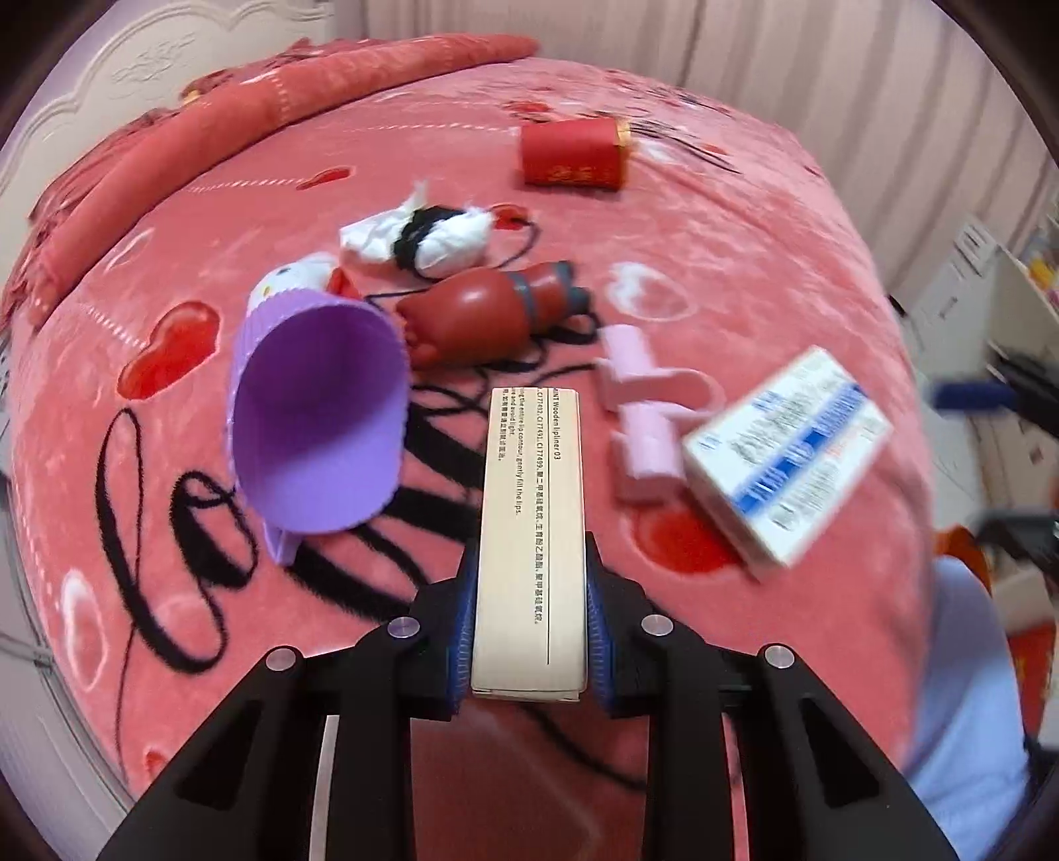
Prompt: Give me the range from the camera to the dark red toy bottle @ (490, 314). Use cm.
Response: 15.4 cm.

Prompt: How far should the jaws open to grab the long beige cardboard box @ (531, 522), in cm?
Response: 2.7 cm.

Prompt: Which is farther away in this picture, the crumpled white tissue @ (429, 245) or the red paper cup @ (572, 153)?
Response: The red paper cup.

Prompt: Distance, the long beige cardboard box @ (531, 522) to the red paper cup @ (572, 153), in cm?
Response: 27.0 cm.

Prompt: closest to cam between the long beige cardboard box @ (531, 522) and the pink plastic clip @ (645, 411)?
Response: The long beige cardboard box.

